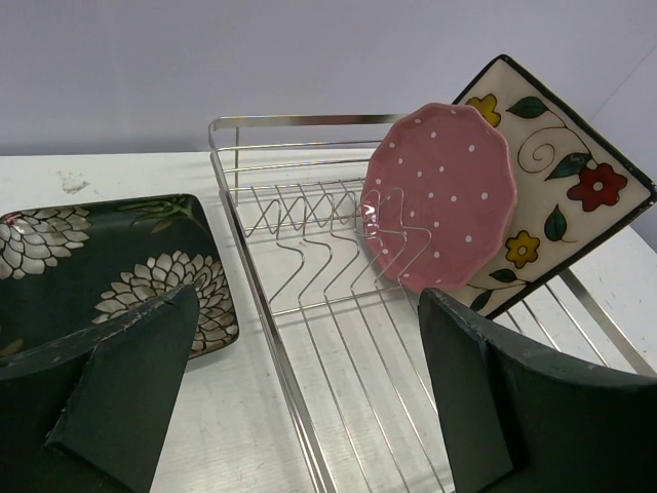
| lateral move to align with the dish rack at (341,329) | 2.6cm to the right. |
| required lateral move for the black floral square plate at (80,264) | Left. |
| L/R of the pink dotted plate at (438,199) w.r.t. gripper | Right. |
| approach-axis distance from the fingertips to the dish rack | 12.4cm. |
